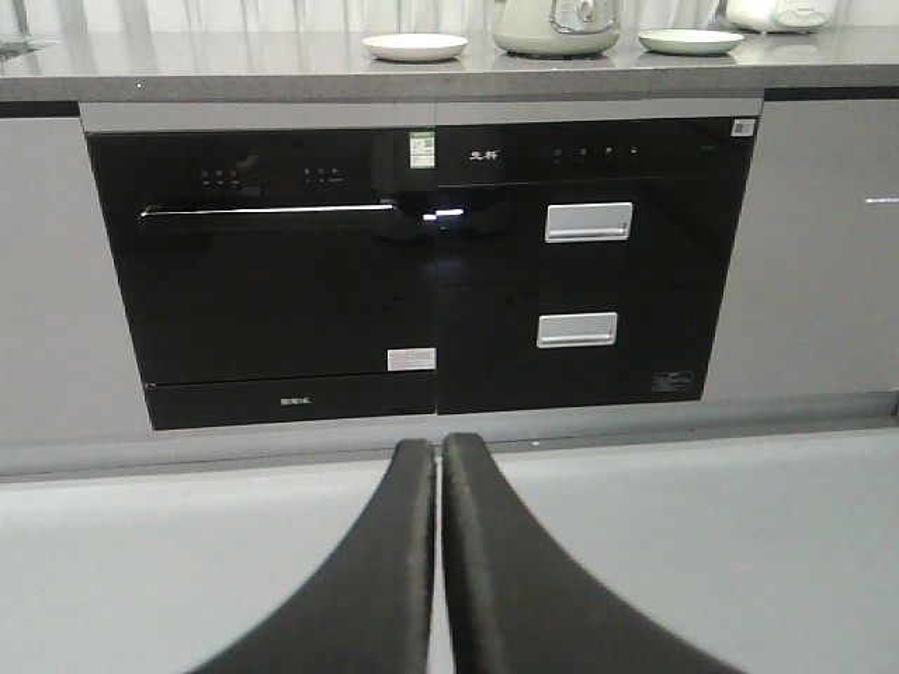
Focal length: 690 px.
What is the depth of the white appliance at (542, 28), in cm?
124.5
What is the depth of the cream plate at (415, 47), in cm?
123.1
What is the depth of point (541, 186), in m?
1.27
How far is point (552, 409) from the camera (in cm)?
151.8
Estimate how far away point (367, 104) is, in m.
1.17
